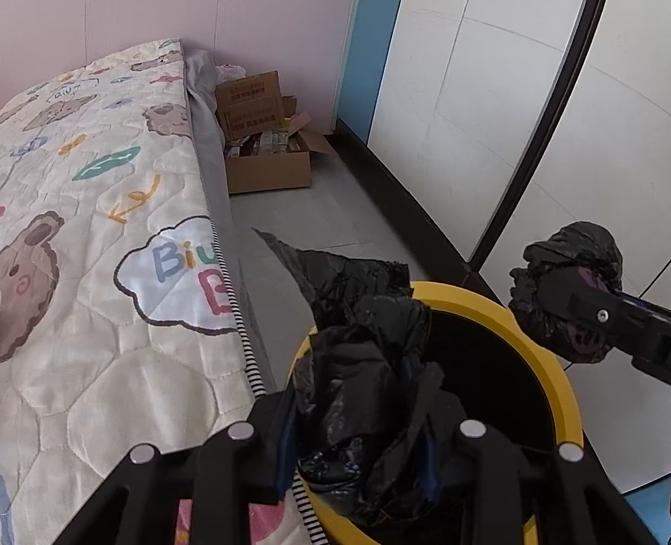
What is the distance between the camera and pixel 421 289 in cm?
32.1

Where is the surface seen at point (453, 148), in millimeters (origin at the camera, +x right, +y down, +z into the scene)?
(334, -360, 873)

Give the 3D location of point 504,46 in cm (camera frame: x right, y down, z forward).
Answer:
(39.8, -55.8, 59.5)

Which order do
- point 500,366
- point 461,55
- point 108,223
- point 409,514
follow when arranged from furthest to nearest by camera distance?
point 461,55, point 500,366, point 108,223, point 409,514

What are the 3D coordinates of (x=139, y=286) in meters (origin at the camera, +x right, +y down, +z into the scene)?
(-0.162, 0.010, 0.241)

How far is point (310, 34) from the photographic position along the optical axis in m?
1.237

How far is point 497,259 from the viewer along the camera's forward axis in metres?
0.796

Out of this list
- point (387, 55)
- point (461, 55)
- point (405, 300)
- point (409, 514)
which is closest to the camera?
point (409, 514)

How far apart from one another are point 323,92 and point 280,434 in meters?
1.692

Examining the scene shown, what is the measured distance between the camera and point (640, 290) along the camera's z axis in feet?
1.401

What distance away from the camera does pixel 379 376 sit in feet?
0.321

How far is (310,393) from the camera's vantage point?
0.324 feet

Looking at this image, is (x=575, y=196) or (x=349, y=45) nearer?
(x=575, y=196)

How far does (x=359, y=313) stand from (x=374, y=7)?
4.730 feet

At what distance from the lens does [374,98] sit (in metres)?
1.218

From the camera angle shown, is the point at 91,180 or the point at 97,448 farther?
the point at 91,180

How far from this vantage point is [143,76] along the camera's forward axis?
72.3 cm

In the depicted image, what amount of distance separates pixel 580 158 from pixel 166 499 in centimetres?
75.6

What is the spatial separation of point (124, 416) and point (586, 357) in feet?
0.878

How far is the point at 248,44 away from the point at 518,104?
1.167 meters

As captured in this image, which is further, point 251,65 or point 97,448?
point 251,65

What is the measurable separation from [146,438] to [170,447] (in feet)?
0.056

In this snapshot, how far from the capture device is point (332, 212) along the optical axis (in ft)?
4.304
